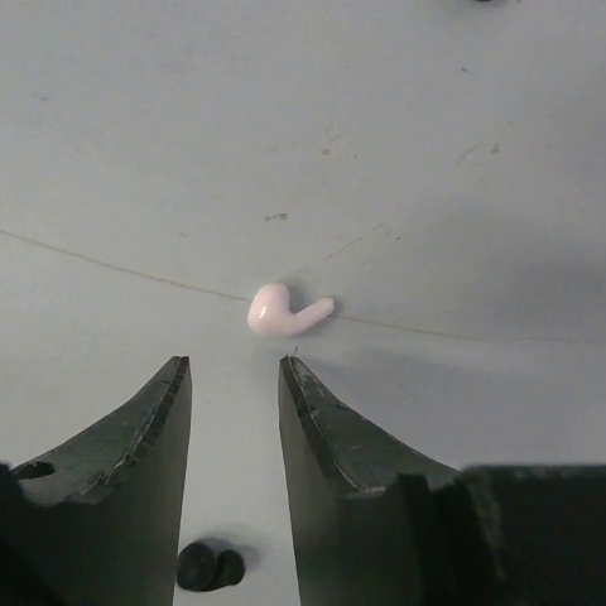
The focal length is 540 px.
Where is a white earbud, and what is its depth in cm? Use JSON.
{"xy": [273, 322], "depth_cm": 18.9}
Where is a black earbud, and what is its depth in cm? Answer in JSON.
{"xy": [206, 571], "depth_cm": 20.7}
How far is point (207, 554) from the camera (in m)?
0.208
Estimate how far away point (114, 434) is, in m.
0.090
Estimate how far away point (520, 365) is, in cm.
22.3
